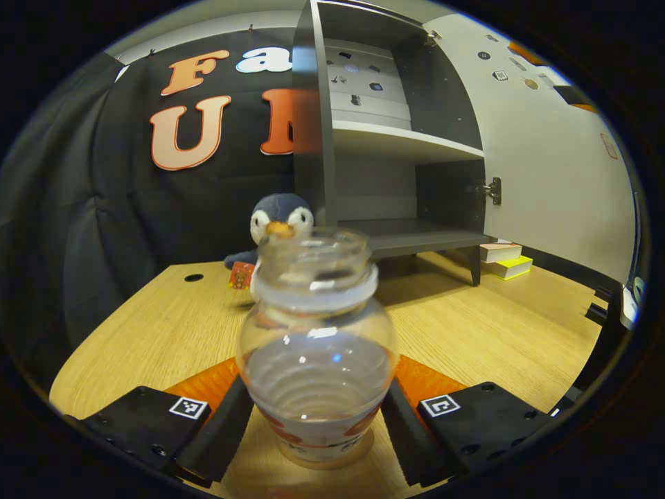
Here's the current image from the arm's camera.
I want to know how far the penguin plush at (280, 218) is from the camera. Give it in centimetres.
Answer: Somewhere near 31.7 cm.
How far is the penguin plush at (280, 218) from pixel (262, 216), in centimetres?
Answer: The distance is about 2.8 cm.
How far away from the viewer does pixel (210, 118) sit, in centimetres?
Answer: Its depth is about 54.0 cm.
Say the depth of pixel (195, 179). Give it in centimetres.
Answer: Maybe 59.4 cm.
